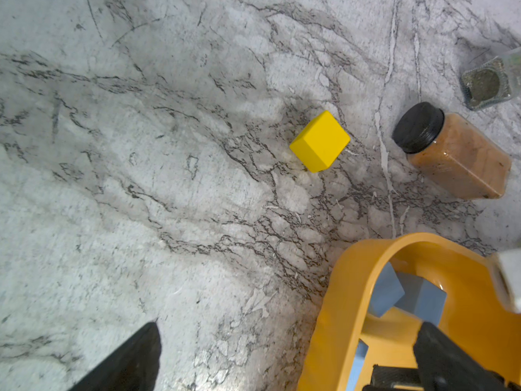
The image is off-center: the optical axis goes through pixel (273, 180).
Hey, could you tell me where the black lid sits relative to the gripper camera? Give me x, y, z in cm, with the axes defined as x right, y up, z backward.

11.3, 4.7, -21.6

